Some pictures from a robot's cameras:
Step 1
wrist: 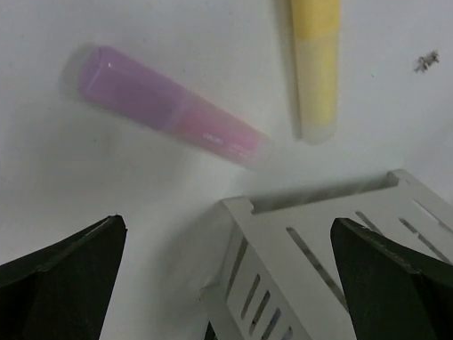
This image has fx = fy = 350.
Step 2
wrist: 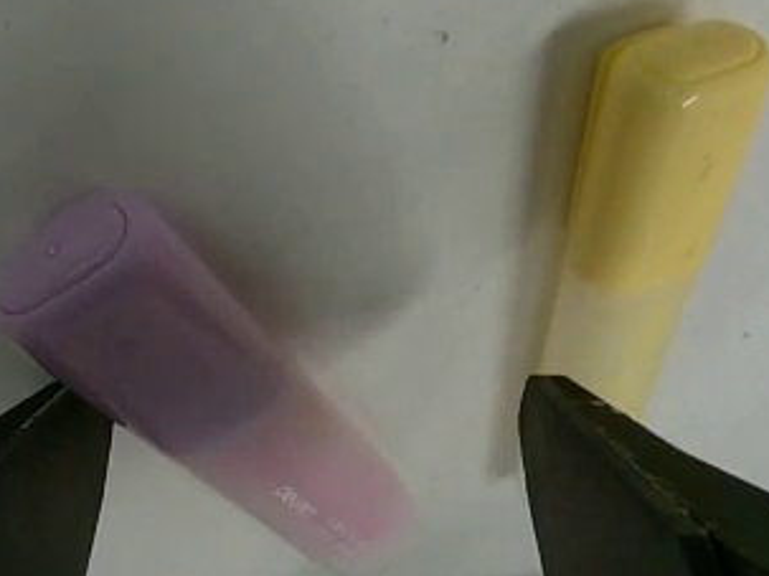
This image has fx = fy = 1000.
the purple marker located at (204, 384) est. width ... 2.1 cm
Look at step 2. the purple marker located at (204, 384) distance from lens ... 13.3 cm
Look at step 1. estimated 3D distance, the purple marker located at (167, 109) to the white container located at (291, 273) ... 11.2 cm
